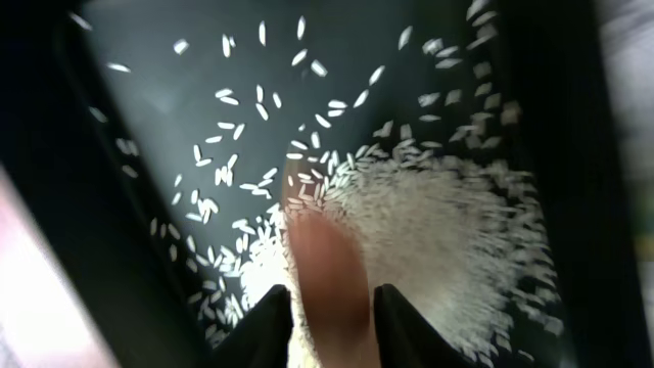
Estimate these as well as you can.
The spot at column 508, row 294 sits 0.166 m from the camera.
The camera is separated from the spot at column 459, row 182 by 0.152 m.
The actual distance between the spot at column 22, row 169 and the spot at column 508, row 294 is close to 0.204 m.
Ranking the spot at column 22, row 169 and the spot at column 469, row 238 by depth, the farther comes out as the spot at column 469, row 238.
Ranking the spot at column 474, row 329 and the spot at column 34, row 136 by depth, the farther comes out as the spot at column 474, row 329.
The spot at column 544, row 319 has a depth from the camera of 0.171 m.
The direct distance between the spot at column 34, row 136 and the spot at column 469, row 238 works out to 0.176 m.
